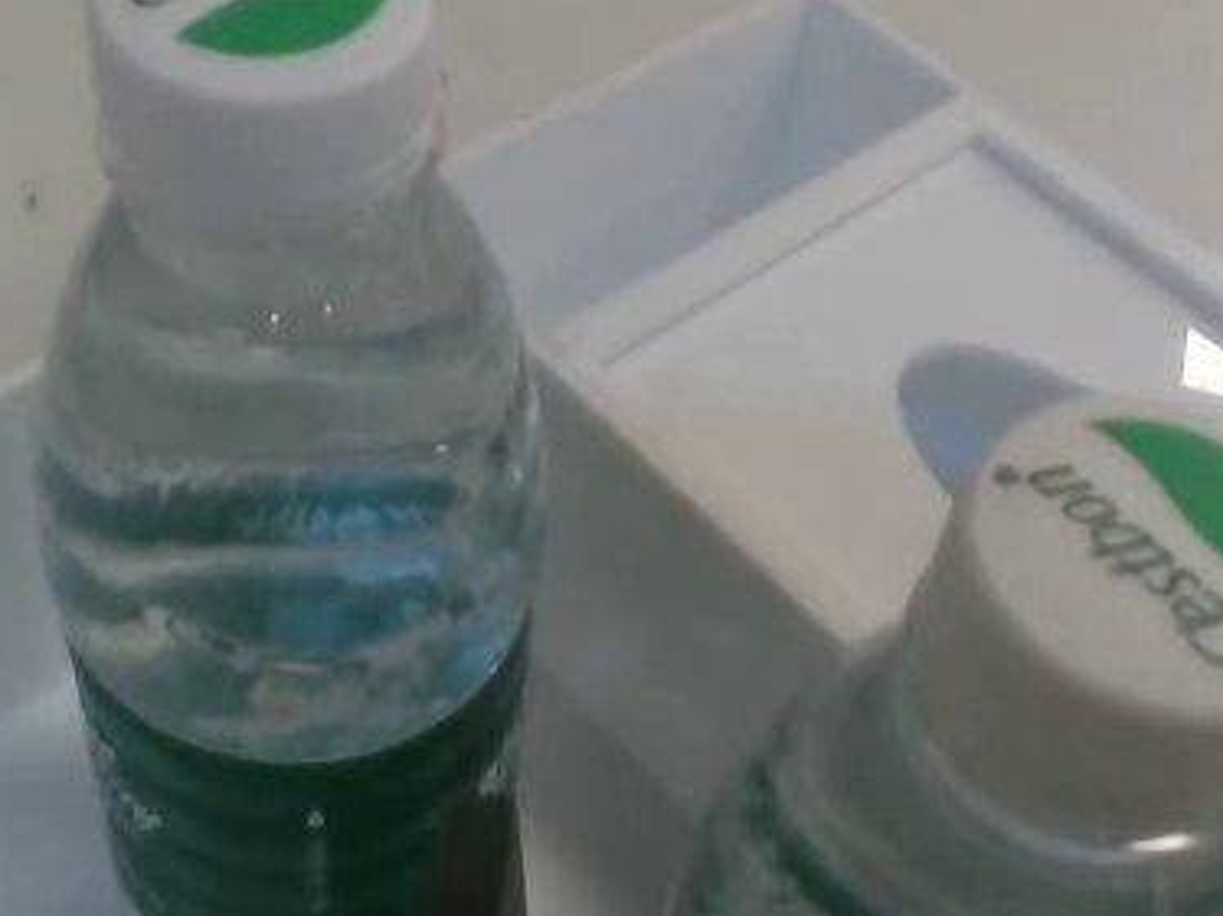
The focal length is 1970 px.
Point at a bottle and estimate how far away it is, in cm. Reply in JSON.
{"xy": [295, 462], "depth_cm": 20.7}
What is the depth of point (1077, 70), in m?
0.493
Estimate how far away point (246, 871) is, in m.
0.256
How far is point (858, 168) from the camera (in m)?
0.343
